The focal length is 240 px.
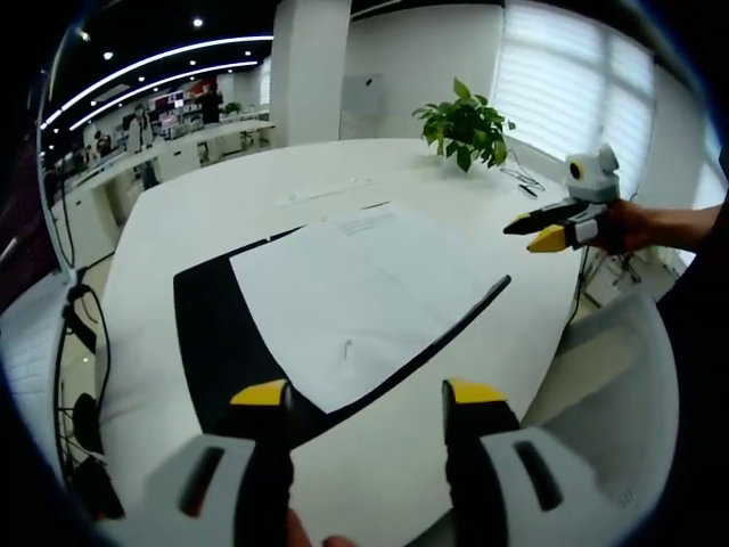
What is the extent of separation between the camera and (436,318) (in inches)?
11.26

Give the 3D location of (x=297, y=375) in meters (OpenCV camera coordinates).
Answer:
(-0.071, 0.104, 0.223)

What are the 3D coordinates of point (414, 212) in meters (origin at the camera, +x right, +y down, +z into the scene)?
(0.105, -0.137, 0.520)

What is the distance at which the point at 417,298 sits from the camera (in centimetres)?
31.2

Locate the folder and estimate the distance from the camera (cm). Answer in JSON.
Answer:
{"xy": [211, 331], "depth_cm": 24.9}

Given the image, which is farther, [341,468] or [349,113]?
[349,113]

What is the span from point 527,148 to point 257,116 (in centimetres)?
508.8

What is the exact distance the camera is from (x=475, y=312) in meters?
0.31

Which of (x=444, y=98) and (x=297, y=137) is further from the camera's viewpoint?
(x=297, y=137)

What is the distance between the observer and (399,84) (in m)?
2.32

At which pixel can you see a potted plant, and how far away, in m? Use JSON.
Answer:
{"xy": [467, 125], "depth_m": 0.715}

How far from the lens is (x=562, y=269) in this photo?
16.60 inches

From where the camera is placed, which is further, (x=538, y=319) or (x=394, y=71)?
(x=394, y=71)

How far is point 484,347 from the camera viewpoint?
27.0 centimetres

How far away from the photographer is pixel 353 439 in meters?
0.18

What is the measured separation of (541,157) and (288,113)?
8.822 feet

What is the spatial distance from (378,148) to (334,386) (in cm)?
107.5

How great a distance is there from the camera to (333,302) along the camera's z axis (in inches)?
11.78

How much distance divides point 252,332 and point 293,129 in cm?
282.5
